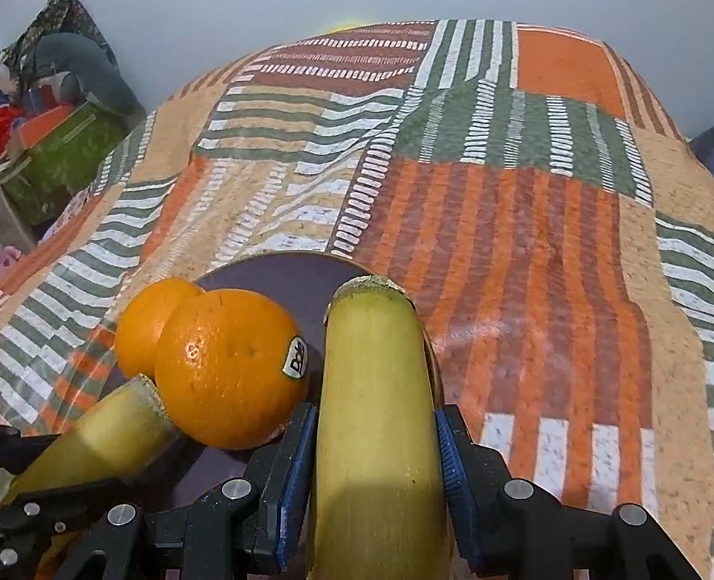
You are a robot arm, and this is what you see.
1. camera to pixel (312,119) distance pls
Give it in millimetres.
Roughly 348 mm.
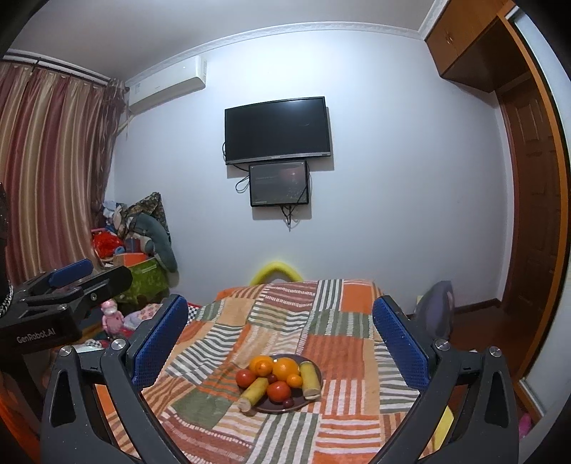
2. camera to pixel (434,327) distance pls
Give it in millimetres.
Roughly 1110 mm.
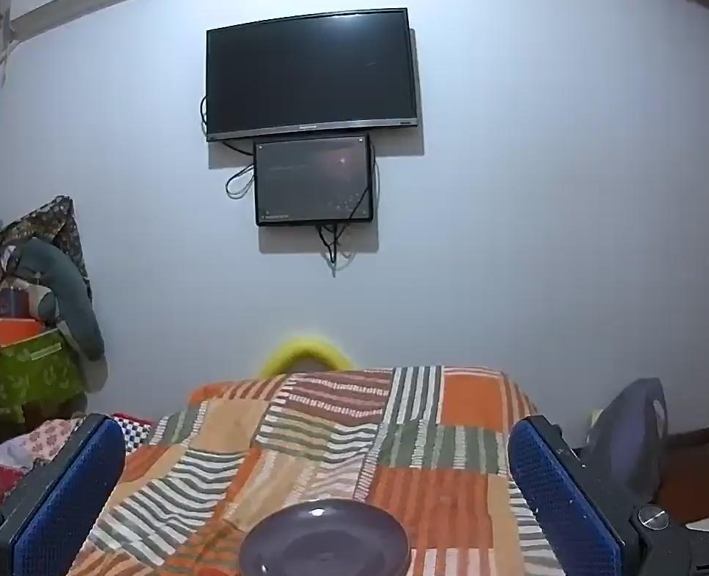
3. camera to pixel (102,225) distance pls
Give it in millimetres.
Roughly 1619 mm.
